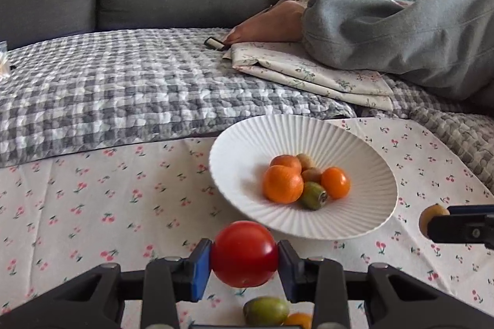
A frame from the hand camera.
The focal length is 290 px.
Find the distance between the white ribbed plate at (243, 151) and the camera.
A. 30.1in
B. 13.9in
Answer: B
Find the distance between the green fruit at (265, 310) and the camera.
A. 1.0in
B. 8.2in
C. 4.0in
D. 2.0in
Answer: B
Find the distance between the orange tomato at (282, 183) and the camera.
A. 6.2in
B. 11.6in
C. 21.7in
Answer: B
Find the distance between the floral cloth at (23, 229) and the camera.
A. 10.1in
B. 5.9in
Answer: A
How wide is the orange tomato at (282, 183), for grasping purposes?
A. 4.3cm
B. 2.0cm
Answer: A
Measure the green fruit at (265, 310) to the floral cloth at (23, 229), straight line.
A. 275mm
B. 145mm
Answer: A
